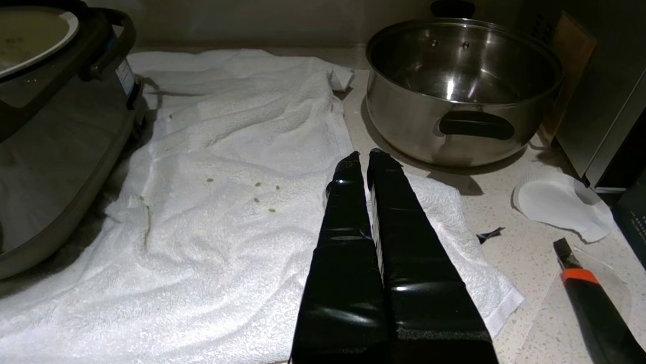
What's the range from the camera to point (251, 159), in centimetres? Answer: Around 49.6 centimetres.
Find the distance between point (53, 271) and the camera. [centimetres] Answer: The camera is 38.4 centimetres from point (53, 271).
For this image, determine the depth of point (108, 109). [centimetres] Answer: Approximately 44.4 centimetres.
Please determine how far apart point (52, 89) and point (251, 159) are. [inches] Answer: Straight line: 8.6 inches.
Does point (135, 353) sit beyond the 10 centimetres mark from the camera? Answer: yep
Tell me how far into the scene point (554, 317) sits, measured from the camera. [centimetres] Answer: It's about 34.7 centimetres away.
